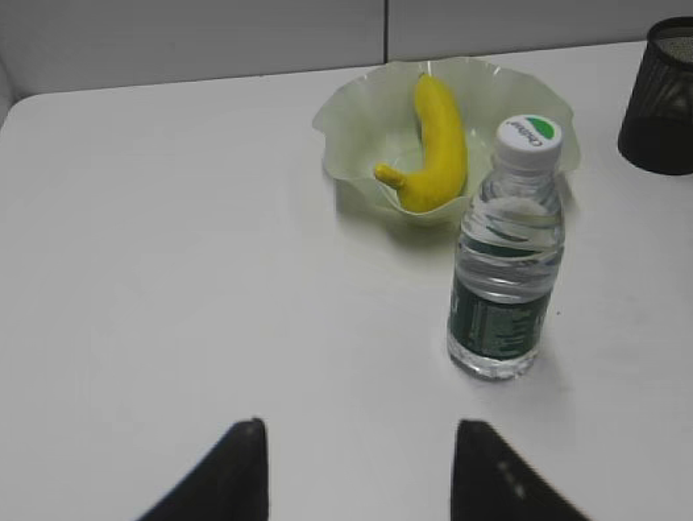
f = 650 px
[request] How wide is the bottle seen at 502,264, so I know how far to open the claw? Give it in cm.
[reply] 5.7 cm
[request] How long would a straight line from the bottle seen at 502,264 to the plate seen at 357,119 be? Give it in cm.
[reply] 27.7 cm
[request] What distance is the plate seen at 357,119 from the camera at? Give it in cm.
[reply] 57.1 cm
